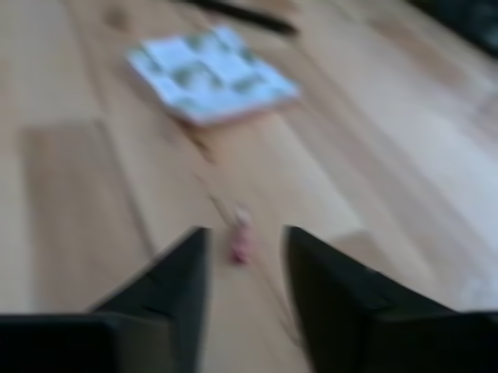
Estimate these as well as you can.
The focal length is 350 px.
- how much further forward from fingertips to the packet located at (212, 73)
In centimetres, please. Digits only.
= 11.9
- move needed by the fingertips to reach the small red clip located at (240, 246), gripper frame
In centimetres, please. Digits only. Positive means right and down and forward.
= -0.2, 1.6, 2.5
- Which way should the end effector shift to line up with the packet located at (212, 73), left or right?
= left
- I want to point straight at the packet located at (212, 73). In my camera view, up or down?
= up
